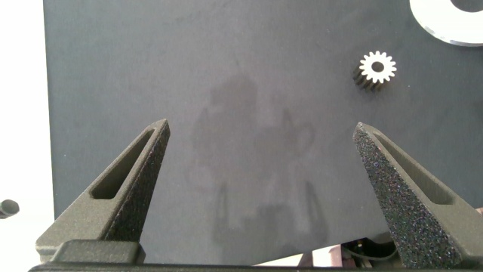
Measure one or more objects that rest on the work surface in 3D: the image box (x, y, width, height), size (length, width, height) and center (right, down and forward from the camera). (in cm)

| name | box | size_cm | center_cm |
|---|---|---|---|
| small metal gear | [353, 51, 43, 39] | [4.5, 3.8, 2.7] | [16.4, -7.8, 30.5] |

